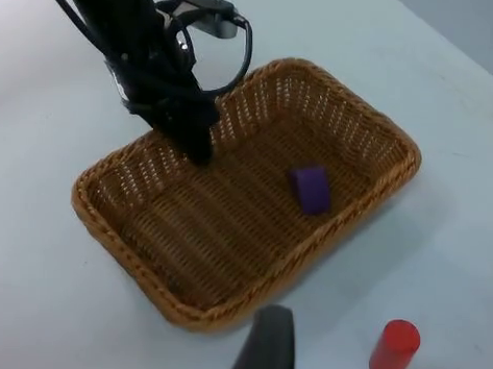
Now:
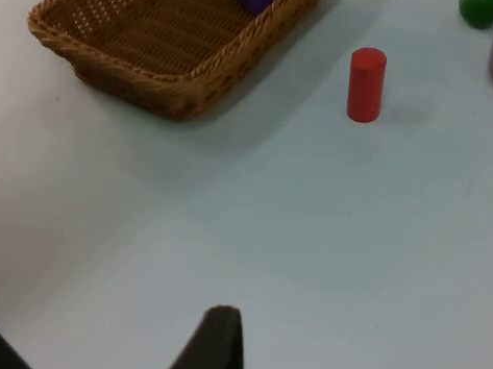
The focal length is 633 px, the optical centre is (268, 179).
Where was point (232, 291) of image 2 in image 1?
out of view
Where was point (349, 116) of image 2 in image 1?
[370, 368]
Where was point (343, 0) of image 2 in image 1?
[399, 205]
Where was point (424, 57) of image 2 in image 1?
[465, 309]
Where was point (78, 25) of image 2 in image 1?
[124, 187]
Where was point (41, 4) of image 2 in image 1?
[90, 172]
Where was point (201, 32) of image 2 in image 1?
[245, 215]
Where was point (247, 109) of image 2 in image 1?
hidden
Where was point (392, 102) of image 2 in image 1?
[418, 361]
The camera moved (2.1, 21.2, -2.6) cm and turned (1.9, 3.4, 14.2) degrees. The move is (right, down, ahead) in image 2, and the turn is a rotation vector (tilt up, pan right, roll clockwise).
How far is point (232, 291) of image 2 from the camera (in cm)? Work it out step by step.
Match in image 1: out of view, so can't triangulate
Depth by eye ≈ 45.3 cm
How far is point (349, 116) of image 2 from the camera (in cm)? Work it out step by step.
Match in image 1: (370, 368)
Lens distortion: small
Without the rotation = (370, 368) rotated by (-1.9, -3.4, -14.2) degrees = (379, 363)
Disparity in y = 363 - 116 = 247 px
Pixels from centre = 363 - 179 = 184 px
Depth = (focal length · move down - pixels from centre · move ahead) / disparity = (633 · 21.2 - 184 · (-2.6)) / 247 = (13419.6 - (-478.4)) / 247 = 13898 / 247 = 56.3 cm
